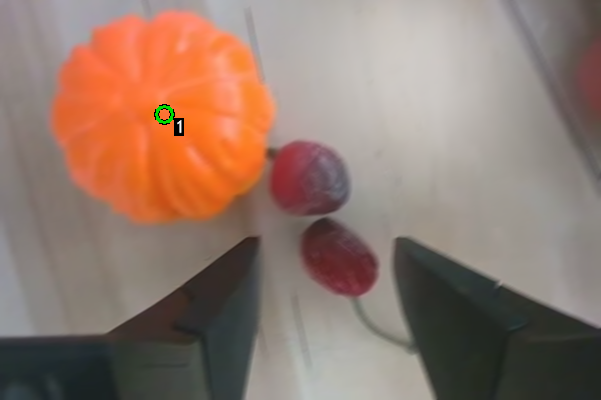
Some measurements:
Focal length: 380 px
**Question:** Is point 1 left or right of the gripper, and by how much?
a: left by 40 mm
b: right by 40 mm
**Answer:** a

